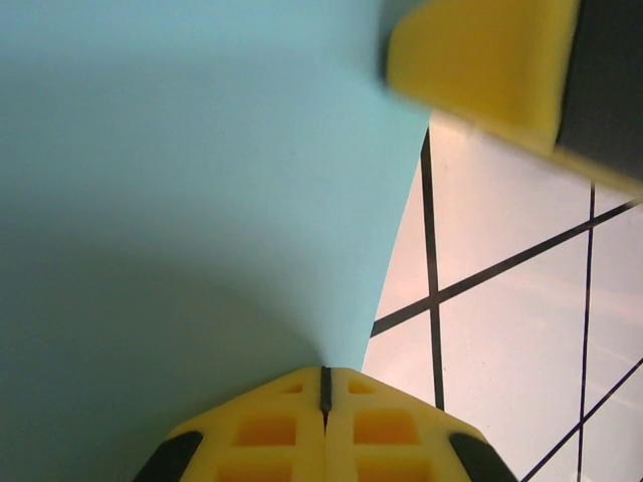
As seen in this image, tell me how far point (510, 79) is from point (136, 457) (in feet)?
0.314

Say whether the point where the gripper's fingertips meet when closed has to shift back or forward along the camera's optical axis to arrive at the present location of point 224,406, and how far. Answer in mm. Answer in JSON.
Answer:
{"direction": "back", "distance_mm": 21}

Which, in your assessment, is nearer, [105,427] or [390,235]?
[105,427]

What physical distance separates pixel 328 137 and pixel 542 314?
0.120 m

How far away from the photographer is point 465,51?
0.241 feet

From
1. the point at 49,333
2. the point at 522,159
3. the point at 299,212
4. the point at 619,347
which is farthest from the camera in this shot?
the point at 619,347

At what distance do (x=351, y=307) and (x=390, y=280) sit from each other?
1.4cm

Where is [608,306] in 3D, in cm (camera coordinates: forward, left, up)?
(19.1, -14.0, -3.1)

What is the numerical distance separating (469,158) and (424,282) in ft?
0.127

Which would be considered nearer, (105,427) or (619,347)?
(105,427)

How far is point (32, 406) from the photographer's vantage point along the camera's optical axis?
0.207 ft

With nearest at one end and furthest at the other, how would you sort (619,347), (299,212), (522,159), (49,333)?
1. (49,333)
2. (299,212)
3. (522,159)
4. (619,347)

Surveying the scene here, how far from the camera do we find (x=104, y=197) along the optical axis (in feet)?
0.210

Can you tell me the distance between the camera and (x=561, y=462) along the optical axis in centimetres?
18.5

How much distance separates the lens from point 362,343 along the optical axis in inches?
3.97

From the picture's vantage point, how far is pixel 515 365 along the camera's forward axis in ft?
0.484

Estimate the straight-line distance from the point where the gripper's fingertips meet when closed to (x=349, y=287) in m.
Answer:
0.024

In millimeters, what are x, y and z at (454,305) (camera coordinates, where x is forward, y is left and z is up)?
(121, -41, -19)

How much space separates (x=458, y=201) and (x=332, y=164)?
4.7 centimetres

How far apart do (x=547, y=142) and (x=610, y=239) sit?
0.149 metres

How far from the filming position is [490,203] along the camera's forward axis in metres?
0.124

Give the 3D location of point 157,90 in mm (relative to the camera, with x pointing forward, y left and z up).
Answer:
(65, 27, 25)

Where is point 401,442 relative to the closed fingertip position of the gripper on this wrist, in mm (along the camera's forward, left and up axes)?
(-21, -14, -2)

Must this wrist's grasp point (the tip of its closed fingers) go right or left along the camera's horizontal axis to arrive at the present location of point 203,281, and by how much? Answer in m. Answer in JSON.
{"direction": "left", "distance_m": 0.023}

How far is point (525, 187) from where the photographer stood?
13.4 centimetres

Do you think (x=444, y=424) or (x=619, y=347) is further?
(x=619, y=347)

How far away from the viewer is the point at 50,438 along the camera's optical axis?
2.57 inches
